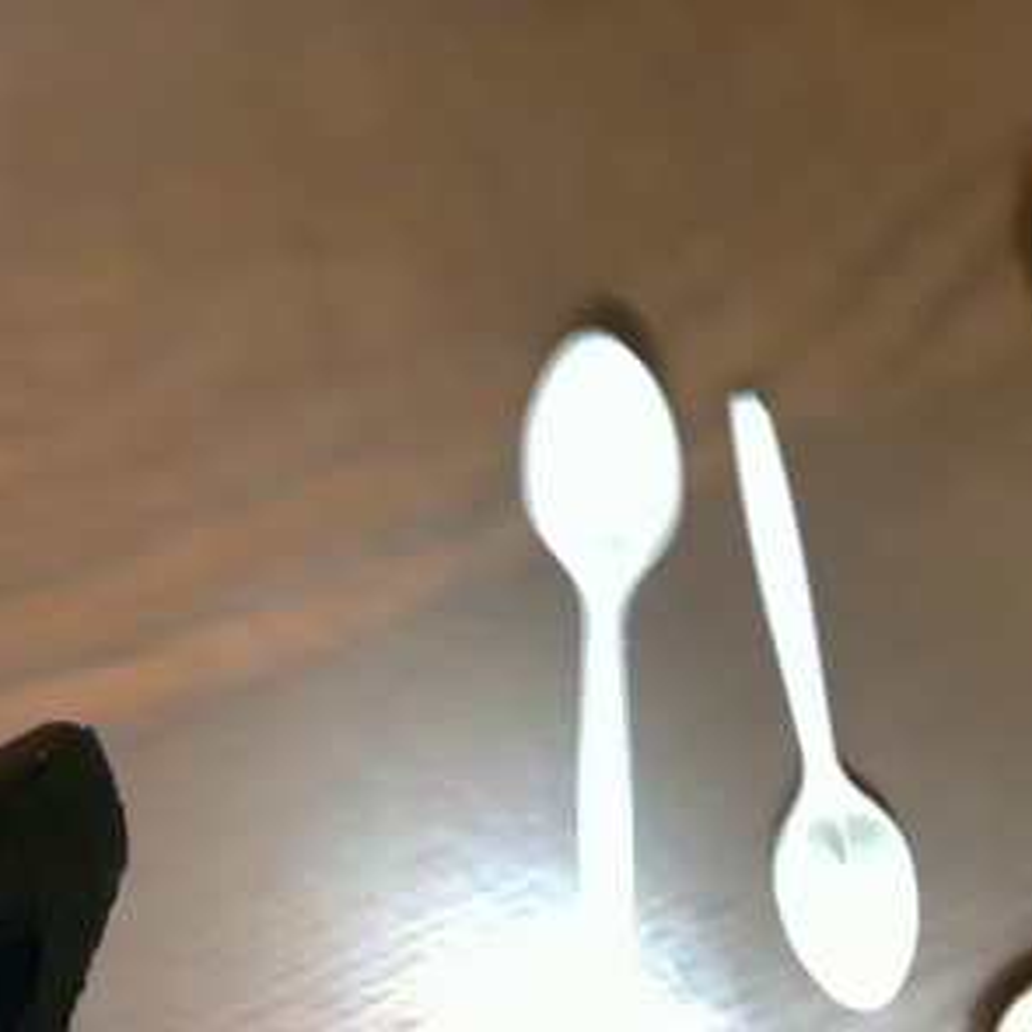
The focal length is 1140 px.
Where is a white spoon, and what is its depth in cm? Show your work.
Location: (596, 421)
Edge pixels: (601, 334), (601, 960)
Span in pixels = 960 - 334 = 626 px
Physical span ≈ 17.0 cm
Depth = focal length · physical span / span in pixels = 1140 · 17.0 / 626 = 31.0 cm
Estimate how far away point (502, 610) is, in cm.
30.6
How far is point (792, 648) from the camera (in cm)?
30.7
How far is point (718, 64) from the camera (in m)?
0.303
